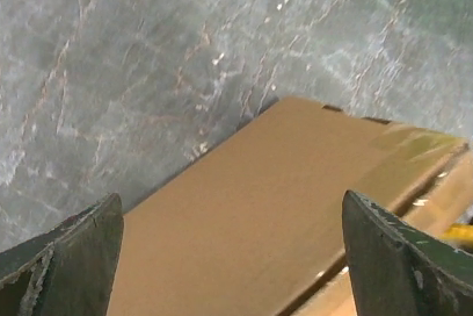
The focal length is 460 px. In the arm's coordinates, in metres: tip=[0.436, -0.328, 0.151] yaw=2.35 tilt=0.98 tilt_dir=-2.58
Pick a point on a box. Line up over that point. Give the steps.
Box: at (232, 291)
Going straight down, the gripper lands at: (177, 198)
Error right in the picture ≈ 0.009 m
Error up in the picture ≈ -0.034 m
Picture right, in the arm's axes = (cos(yaw), sin(yaw)) = (cos(2.35), sin(2.35)) = (-0.703, 0.711)
Picture up, in the arm's axes = (-sin(yaw), cos(yaw)) = (-0.711, -0.703)
Move = error right × picture right + error up × picture up = 0.009 × (-0.703, 0.711) + (-0.034) × (-0.711, -0.703) = (0.018, 0.030) m
Target = tip + move = (0.436, -0.328) + (0.018, 0.030) = (0.454, -0.298) m
Length of the move = √(0.018² + 0.030²) = 0.035 m
Lined up before moving (within 0.02 m)? 0.035 ≥ 0.02, so no
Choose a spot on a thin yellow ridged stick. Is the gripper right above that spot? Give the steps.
Thin yellow ridged stick: at (471, 236)
Going straight down, the gripper lands at: (177, 198)
Error right in the picture ≈ 0.108 m
Error up in the picture ≈ -0.016 m
Picture right, in the arm's axes = (cos(yaw), sin(yaw)) = (cos(2.35), sin(2.35)) = (-0.703, 0.711)
Picture up, in the arm's axes = (-sin(yaw), cos(yaw)) = (-0.711, -0.703)
Move = error right × picture right + error up × picture up = 0.108 × (-0.703, 0.711) + (-0.016) × (-0.711, -0.703) = (-0.065, 0.088) m
Target = tip + move = (0.436, -0.328) + (-0.065, 0.088) = (0.371, -0.240) m
Length of the move = √((-0.065)² + 0.088²) = 0.109 m
Lined up (within 0.02 m)? 0.109 ≥ 0.02, so no
